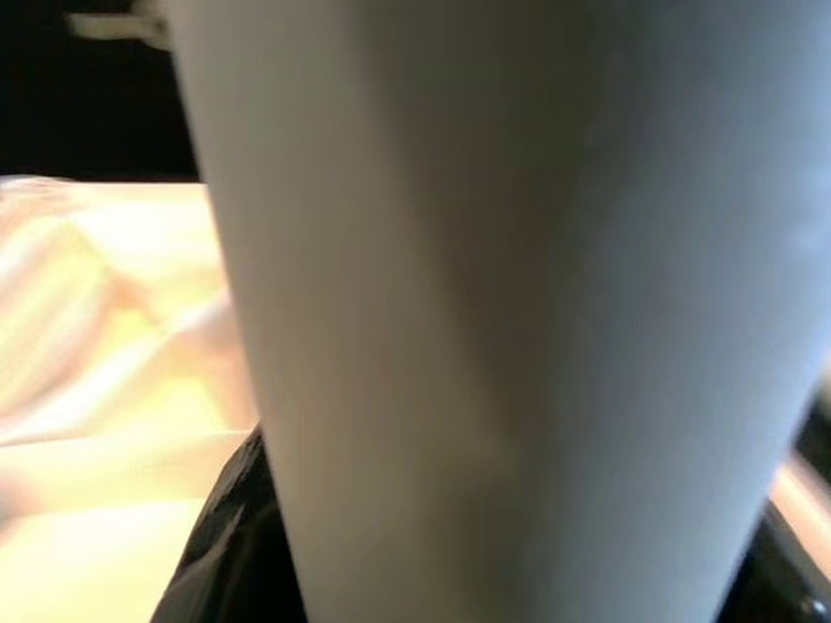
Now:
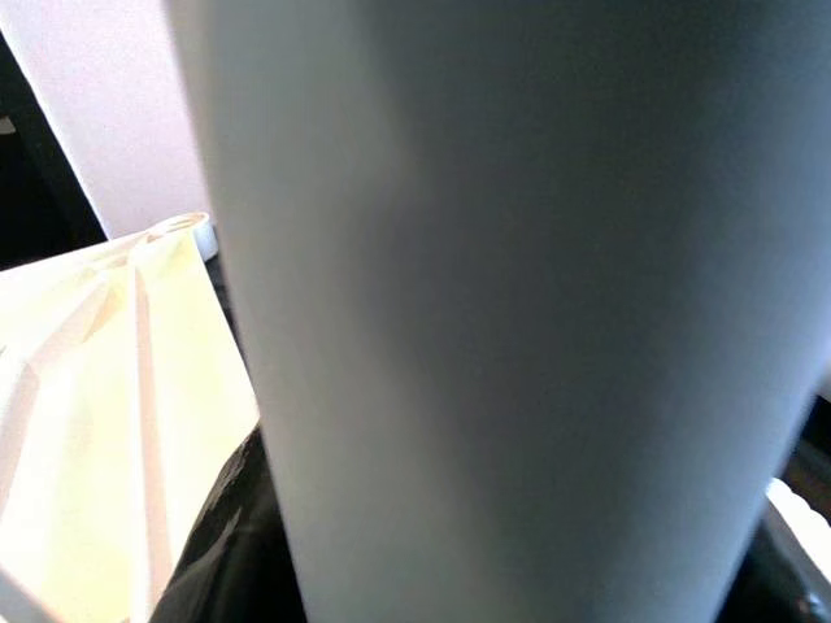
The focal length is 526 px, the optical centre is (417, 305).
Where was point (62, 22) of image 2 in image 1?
out of view
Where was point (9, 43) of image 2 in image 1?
out of view
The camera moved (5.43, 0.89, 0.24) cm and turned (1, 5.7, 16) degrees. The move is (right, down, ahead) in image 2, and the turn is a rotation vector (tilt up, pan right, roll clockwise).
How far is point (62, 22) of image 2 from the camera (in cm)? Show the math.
Match in image 1: out of view, so can't triangulate
Estimated depth ≈ 51.1 cm
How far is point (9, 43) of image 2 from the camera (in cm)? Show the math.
Match in image 1: out of view, so can't triangulate
Estimated depth ≈ 51.0 cm
